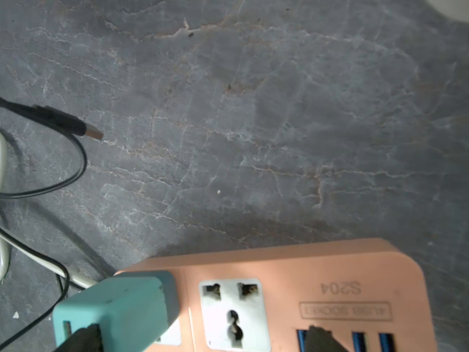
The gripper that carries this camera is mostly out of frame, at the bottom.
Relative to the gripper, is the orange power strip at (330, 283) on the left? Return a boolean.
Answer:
false
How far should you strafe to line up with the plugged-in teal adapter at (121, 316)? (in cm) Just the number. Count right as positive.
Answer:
-3
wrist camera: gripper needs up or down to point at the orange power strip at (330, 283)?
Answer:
up
